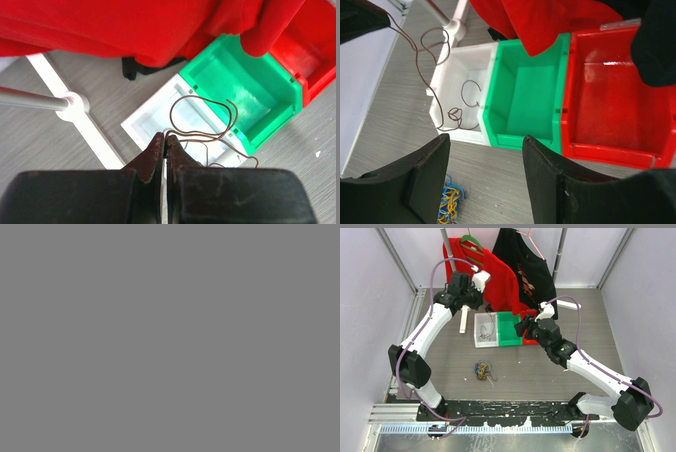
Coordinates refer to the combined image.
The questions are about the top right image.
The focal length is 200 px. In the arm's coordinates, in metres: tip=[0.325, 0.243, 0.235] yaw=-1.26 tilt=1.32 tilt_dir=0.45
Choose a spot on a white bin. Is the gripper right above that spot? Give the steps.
White bin: at (466, 49)
Spot straight below the gripper: (550, 172)
Gap right in the image ≈ -0.112 m
Gap up in the image ≈ 0.229 m
Image right, in the arm's axes = (cos(yaw), sin(yaw)) = (cos(-1.26), sin(-1.26)) = (0.306, -0.952)
Image up, in the arm's axes = (-sin(yaw), cos(yaw)) = (0.952, 0.306)
Move = gap right · image right + gap up · image up = -0.112 · (0.306, -0.952) + 0.229 · (0.952, 0.306) = (0.184, 0.177) m
Goal = tip + move = (0.325, 0.243) + (0.184, 0.177) = (0.509, 0.420) m
Length of the move = √(0.184² + 0.177²) = 0.255 m
Lined up (within 0.02 m)? 0.255 ≥ 0.02, so no
